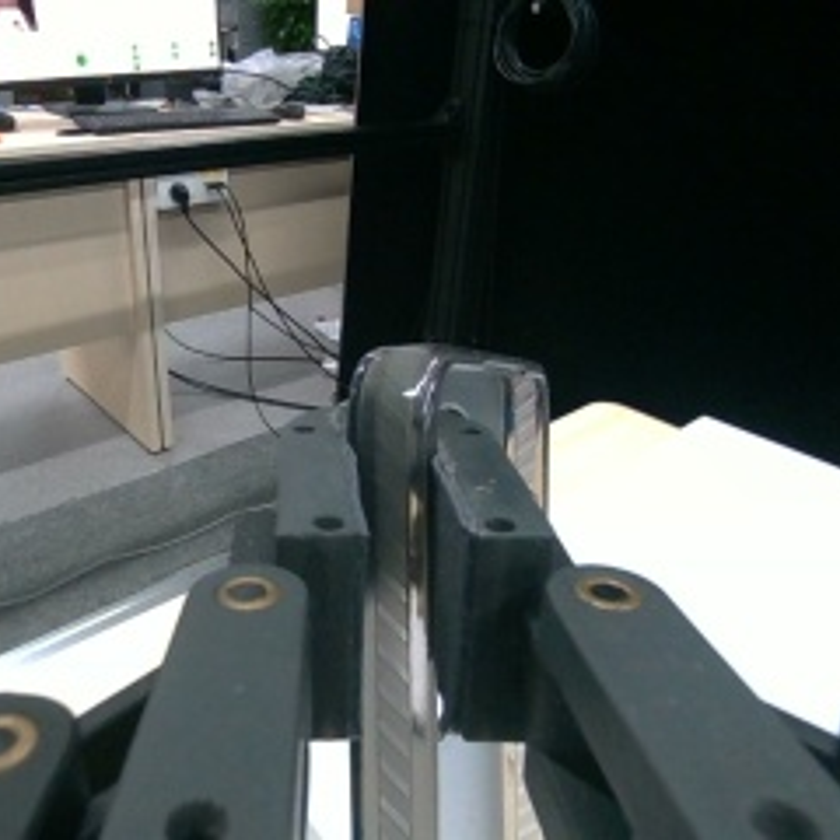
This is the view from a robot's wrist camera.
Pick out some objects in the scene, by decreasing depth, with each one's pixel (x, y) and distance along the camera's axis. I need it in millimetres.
1. clear plastic bag: [264, 78], 1852 mm
2. white power strip: [201, 190], 1595 mm
3. black keyboard: [131, 120], 1591 mm

